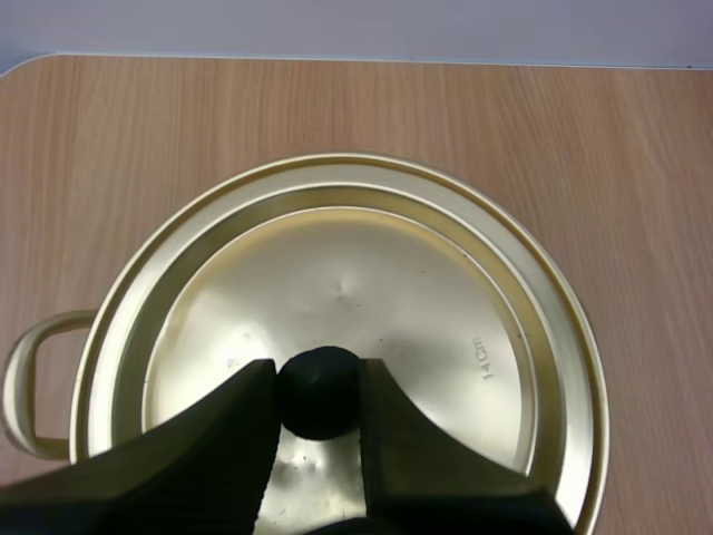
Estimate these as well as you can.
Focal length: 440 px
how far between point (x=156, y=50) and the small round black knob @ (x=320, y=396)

I get 26.6 centimeters.

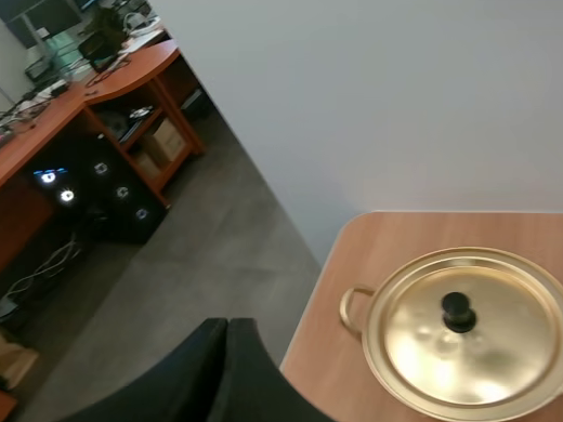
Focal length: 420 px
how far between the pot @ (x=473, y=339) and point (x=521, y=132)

I get 21.9 centimeters.

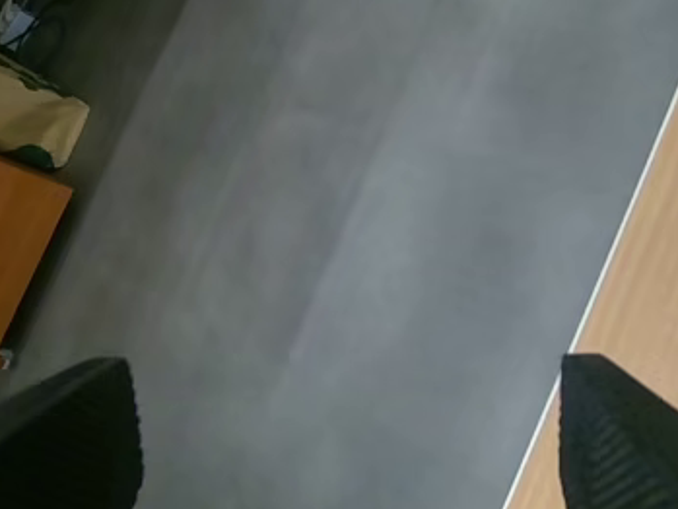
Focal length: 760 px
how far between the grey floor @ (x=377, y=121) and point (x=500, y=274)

I get 40.5 centimeters.

